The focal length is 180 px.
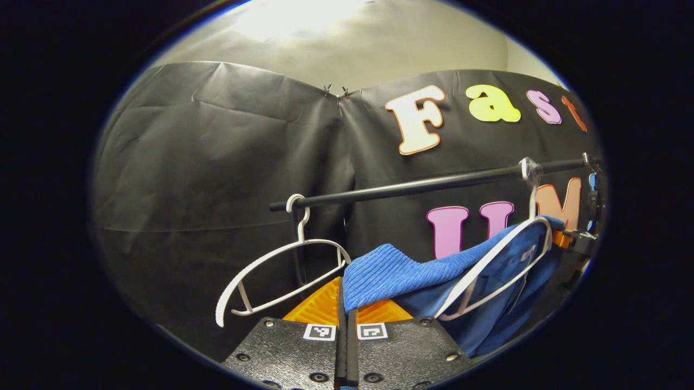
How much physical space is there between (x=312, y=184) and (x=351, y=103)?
2.066 feet

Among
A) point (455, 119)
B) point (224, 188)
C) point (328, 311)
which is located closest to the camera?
point (328, 311)

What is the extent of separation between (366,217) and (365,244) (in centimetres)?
12.7

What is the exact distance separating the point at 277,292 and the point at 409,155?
26.77 inches

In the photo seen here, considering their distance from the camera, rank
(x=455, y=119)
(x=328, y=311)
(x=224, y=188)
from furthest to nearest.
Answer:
(x=455, y=119) → (x=224, y=188) → (x=328, y=311)

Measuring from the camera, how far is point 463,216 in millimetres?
476

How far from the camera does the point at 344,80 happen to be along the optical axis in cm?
89.2

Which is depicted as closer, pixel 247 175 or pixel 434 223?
pixel 247 175

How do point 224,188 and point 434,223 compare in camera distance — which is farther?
point 434,223

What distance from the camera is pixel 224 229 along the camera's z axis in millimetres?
304

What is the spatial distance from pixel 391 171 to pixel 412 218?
222mm

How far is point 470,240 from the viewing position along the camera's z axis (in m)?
0.457

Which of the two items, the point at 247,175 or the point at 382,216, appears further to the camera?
the point at 382,216

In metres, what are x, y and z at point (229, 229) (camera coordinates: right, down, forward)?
(-0.258, 0.081, 0.314)

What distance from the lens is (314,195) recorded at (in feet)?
1.846

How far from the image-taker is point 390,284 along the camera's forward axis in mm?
103

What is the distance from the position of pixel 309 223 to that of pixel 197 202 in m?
0.358

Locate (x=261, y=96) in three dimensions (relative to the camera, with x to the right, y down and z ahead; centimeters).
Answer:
(-31.4, -42.2, 47.8)

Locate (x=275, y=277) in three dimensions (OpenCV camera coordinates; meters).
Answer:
(-0.178, 0.228, 0.367)

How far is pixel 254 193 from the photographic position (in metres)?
0.391

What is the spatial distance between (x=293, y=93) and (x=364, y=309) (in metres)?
0.831

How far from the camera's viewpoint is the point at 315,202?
254 millimetres

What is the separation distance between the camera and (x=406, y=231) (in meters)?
0.592
